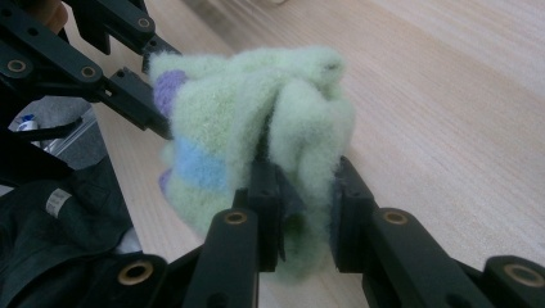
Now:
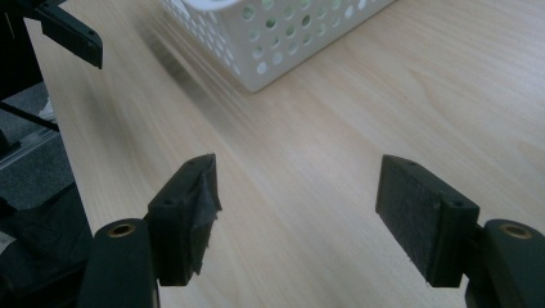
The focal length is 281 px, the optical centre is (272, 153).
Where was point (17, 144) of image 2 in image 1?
[79, 120]
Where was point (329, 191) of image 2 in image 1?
[381, 107]
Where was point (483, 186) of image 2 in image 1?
out of view
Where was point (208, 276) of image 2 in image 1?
hidden
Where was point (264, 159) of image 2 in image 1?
hidden
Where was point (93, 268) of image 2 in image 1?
on the gripper
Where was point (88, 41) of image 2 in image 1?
moved
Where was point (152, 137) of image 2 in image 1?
hidden
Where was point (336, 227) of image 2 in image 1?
[392, 150]
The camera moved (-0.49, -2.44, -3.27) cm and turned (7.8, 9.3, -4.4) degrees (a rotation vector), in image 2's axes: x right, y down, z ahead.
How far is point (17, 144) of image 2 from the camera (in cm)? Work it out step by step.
Same point in image 1: (79, 120)
Lens distortion: small
Without the rotation = (79, 120) rotated by (-7.8, -9.3, 4.4) degrees = (8, 138)
Disparity in x = 8 - 17 = -9 px, too small to triangulate
Depth by eye ≈ 120.9 cm
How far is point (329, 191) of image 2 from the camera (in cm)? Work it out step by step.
Same point in image 1: (381, 107)
Lens distortion: small
Without the rotation = (381, 107) rotated by (-7.8, -9.3, 4.4) degrees = (332, 153)
Disparity in y = 153 - 191 = -38 px
Pixels from centre = 153 - 153 = 0 px
Depth = (focal length × move down - pixels from centre × move ahead) / disparity = (281 × (-2.44) - 0 × (-3.27)) / (-38) = (-685.64 - 0) / (-38) = -685.64 / (-38) = 18.0 cm
